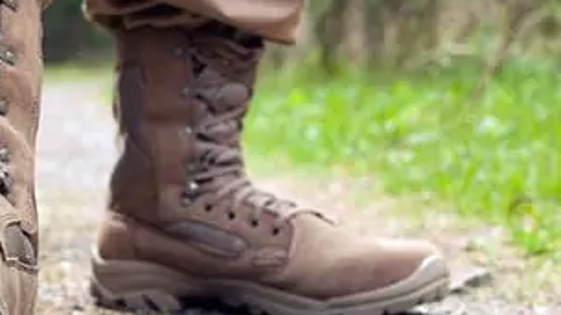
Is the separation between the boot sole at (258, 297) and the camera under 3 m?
Yes.
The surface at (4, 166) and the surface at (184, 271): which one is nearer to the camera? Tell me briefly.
The surface at (4, 166), it seems.
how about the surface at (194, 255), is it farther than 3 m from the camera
No.
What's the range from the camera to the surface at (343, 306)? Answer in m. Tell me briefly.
Looks like 1.38 m.
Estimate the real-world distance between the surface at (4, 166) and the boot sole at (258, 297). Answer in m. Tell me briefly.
About 0.36 m.
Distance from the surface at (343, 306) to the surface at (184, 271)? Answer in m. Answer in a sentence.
It comes to 0.12 m.
